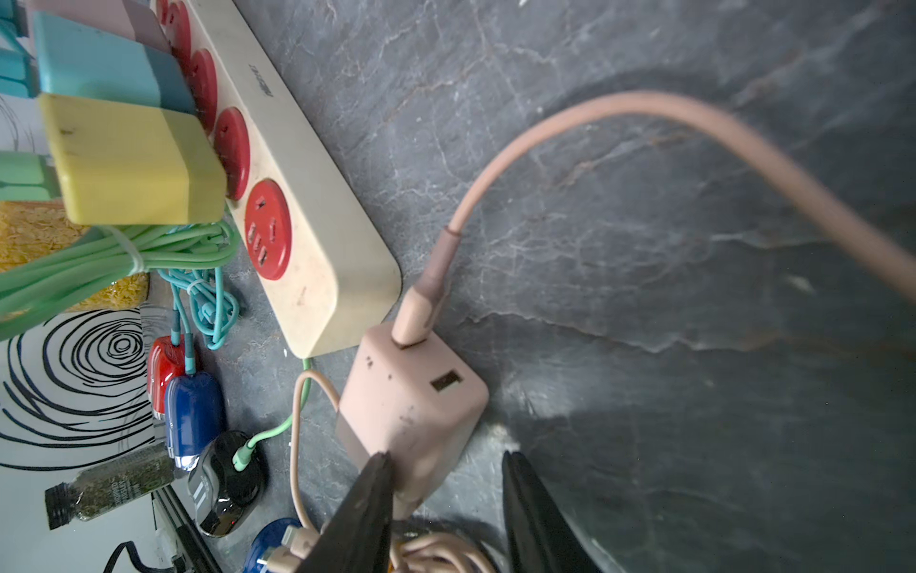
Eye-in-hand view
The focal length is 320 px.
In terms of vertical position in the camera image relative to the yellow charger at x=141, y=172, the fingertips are further down.
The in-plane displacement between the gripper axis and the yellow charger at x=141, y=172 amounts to 107 millimetres to the left and 71 millimetres up.
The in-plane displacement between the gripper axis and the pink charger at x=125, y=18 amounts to 154 millimetres to the left and 125 millimetres up.
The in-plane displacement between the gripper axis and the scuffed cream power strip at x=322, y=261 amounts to 42 millimetres to the left and 47 millimetres up.
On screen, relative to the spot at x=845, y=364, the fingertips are lower.
